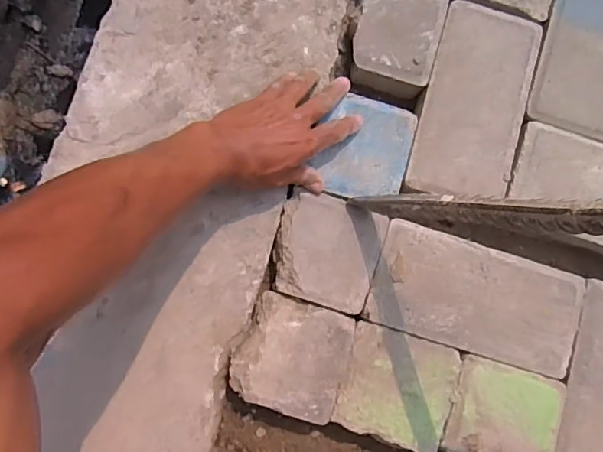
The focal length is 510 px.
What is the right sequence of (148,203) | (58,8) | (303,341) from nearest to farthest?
(148,203), (303,341), (58,8)

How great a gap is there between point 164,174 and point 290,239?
0.180m

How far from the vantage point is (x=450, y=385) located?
488 millimetres

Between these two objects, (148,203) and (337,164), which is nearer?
(148,203)

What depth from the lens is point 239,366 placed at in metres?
0.490

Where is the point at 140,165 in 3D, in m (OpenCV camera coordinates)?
(-0.100, -0.038, 0.326)

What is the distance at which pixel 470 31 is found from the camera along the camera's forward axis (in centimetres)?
51.9

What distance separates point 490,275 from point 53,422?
428 millimetres

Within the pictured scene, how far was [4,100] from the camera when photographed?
2.783 feet

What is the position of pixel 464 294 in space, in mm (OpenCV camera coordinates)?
(160, 66, 495)

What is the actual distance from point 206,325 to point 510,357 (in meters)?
0.294

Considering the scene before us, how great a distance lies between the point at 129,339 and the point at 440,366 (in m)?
0.294

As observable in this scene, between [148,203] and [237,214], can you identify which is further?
[237,214]

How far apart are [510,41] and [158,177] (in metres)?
0.392

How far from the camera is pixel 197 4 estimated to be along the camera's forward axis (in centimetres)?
51.2

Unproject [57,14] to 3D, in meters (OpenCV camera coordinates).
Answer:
(-0.405, -0.353, 0.872)

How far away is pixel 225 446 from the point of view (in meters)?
0.524

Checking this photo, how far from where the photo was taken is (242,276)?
1.630 feet

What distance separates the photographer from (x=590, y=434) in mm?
479

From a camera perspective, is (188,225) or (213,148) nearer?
(213,148)

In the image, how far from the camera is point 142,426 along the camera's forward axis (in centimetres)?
48.4

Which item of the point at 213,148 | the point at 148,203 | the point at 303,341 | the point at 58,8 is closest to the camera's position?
the point at 148,203

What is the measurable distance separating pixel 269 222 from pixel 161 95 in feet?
0.533
